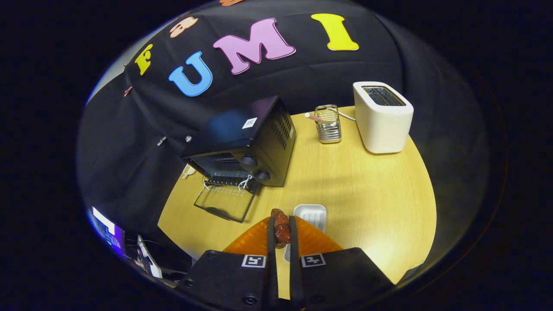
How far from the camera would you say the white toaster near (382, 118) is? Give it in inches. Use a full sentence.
The white toaster near (382, 118) sits 9.5in from the camera.
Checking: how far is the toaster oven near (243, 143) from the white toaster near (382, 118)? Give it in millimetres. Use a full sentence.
Taking depth into account, the toaster oven near (243, 143) and the white toaster near (382, 118) are 311mm apart.
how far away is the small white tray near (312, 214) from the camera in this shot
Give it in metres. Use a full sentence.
The estimated depth of the small white tray near (312, 214) from the camera is 0.298m.
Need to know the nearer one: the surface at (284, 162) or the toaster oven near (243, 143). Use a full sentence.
Of the toaster oven near (243, 143) and the surface at (284, 162), the one nearer the lens is the toaster oven near (243, 143).
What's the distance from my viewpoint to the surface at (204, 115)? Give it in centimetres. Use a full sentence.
The distance between the lens and the surface at (204, 115) is 82.2cm.
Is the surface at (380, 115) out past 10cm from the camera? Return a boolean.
true
